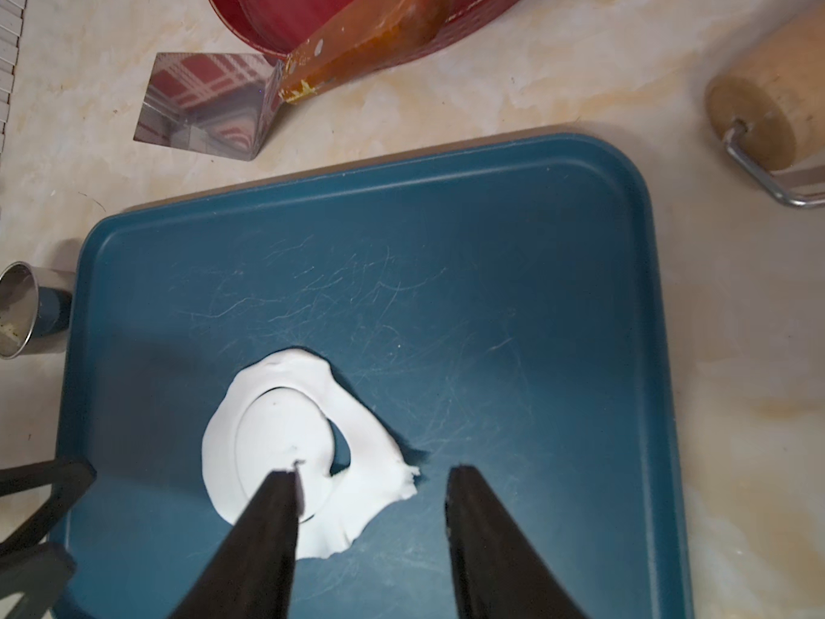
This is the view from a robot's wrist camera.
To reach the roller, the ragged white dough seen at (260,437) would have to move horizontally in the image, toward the right.
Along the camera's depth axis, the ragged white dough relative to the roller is farther.
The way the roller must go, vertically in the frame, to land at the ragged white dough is down.
